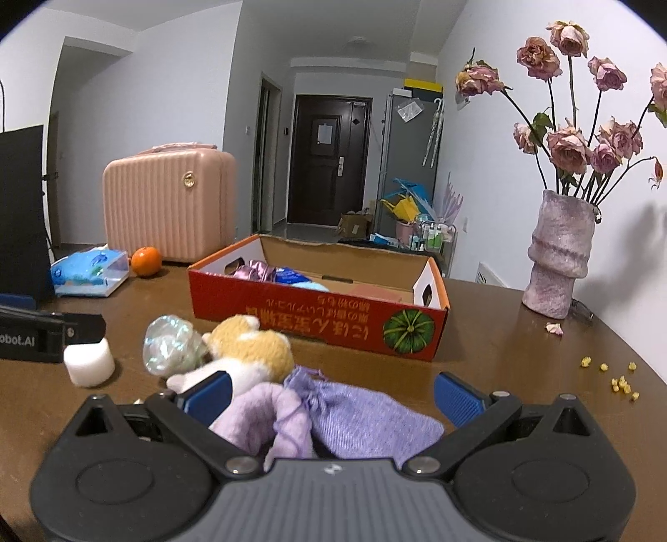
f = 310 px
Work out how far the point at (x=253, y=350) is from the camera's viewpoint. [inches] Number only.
10.1
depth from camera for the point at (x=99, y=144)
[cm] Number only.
248.9
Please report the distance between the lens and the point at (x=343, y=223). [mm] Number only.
4340
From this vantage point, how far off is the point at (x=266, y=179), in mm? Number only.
3842
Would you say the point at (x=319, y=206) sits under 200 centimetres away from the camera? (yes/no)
no
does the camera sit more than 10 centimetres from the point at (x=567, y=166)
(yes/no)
yes
